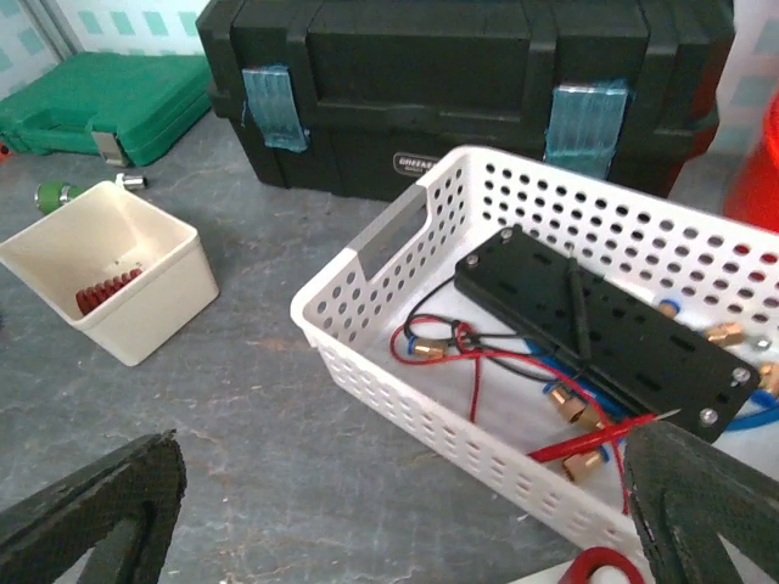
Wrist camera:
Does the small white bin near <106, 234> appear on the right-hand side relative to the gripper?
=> no
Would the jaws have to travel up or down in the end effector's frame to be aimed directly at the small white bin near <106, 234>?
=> down
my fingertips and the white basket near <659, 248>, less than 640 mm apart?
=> yes
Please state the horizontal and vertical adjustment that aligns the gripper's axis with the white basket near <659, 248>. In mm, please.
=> right: 184 and down: 49
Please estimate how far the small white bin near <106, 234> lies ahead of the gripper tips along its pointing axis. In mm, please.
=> 337
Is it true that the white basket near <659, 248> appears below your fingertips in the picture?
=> no
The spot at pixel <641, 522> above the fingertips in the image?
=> no
